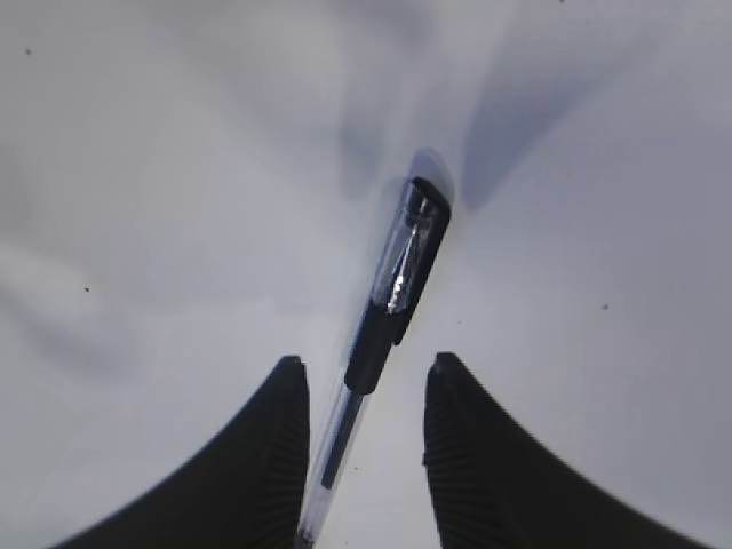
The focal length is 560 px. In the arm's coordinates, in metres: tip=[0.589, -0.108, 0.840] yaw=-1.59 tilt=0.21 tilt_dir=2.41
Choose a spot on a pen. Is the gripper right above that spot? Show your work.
Pen: pixel (423, 211)
Where the gripper would land: (378, 270)
Offset right in the picture: about 0.011 m
Offset up in the picture: about 0.019 m
Picture right, in the arm's axes = (cos(yaw), sin(yaw)) = (cos(-1.59), sin(-1.59)) = (-0.019, -1.000)
Picture up, in the arm's axes = (-sin(yaw), cos(yaw)) = (1.000, -0.019)
Move = offset right * picture right + offset up * picture up = 0.011 * (-0.019, -1.000) + 0.019 * (1.000, -0.019) = (0.019, -0.011) m
Goal = tip + move = (0.589, -0.108) + (0.019, -0.011) = (0.608, -0.119) m
Length of the move = sqrt(0.019^2 + (-0.011)^2) = 0.022 m
Lined up (within 0.02 m)? 0.022 >= 0.02, so no
